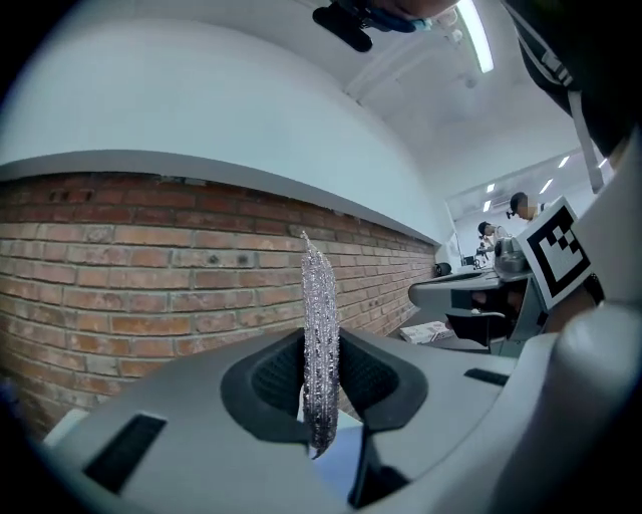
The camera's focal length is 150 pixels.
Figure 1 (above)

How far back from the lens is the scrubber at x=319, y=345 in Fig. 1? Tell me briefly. Close to 7.8 cm.
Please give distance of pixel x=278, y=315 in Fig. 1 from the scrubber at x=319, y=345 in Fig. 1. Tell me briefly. About 43.1 cm apart.
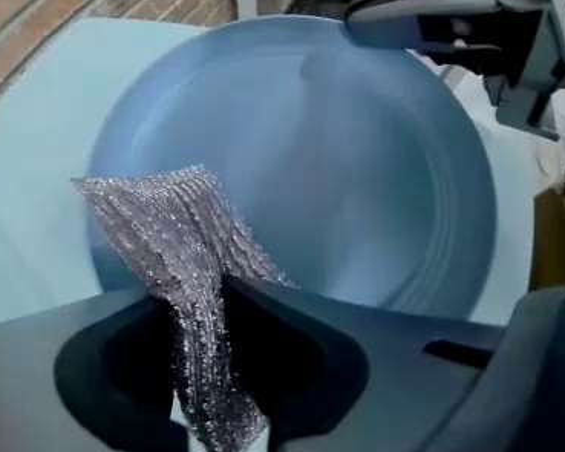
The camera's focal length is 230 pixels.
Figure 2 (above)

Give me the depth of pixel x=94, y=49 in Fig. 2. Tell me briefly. About 16.1 cm.
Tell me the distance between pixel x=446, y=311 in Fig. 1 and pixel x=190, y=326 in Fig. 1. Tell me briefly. Roughly 51.6 cm in a straight line.
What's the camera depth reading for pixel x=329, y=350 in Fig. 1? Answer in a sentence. It's 7.9 cm away.
